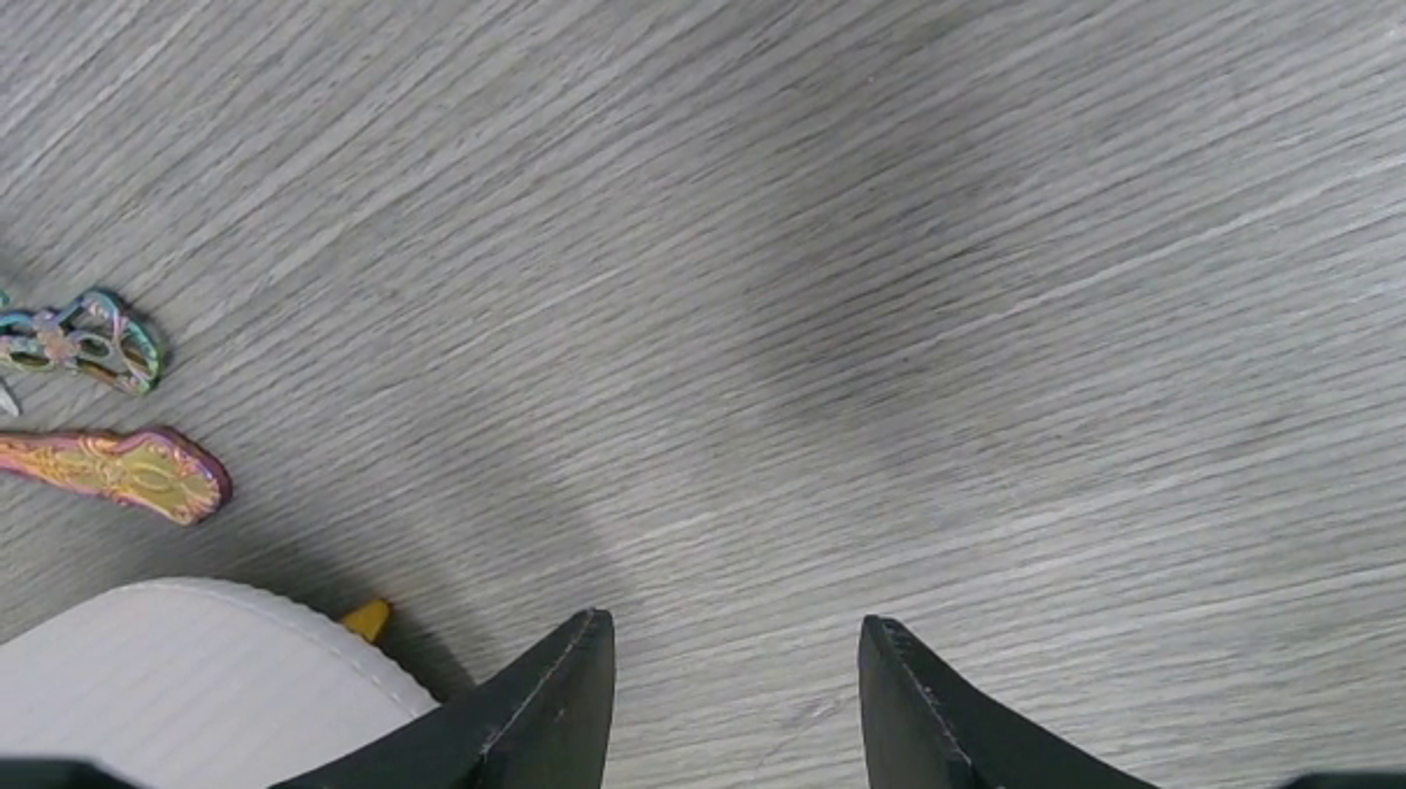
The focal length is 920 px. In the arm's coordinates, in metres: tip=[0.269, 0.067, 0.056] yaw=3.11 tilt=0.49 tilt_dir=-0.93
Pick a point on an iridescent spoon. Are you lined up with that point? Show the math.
Iridescent spoon: pixel (152, 468)
Spot straight below the gripper: (802, 512)
Error right in the image ~ -0.167 m
Error up in the image ~ -0.012 m, after correcting for the viewing angle (in raw pixels, the point is above the landing spot)
Image right, in the arm's axes = (cos(yaw), sin(yaw)) = (cos(3.11), sin(3.11)) = (-1.000, 0.032)
Image up, in the arm's axes = (-sin(yaw), cos(yaw)) = (-0.032, -1.000)
Move = error right * image right + error up * image up = -0.167 * (-1.000, 0.032) + (-0.012) * (-0.032, -1.000) = (0.167, 0.007) m
Target = tip + move = (0.269, 0.067) + (0.167, 0.007) = (0.436, 0.074) m
Distance to move = sqrt(0.167**2 + 0.007**2) = 0.167 m
Lined up (within 0.02 m)? 0.167 >= 0.02, so no
